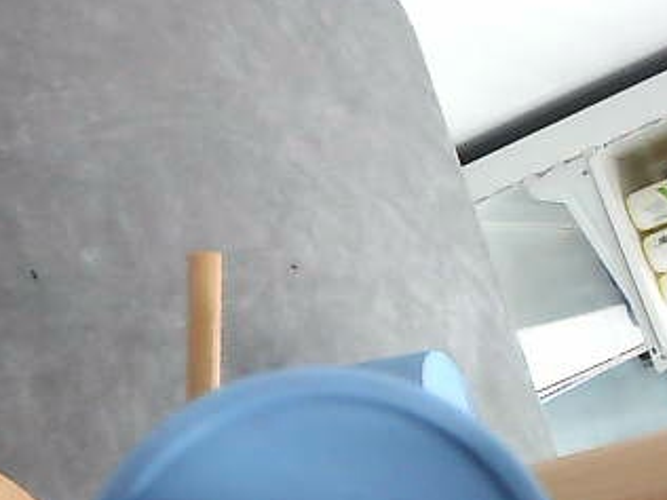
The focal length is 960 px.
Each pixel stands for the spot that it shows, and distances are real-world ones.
A straight line from point (659, 463) to point (524, 9) would be 1028 mm long.
The distance from the camera to point (594, 228) is 1574 mm.
From the lens, point (414, 268) is about 803 mm away.
Between point (372, 380) and point (659, 463), the one more in the foreground is point (372, 380).
The camera depth at point (467, 144) is 1559 mm.
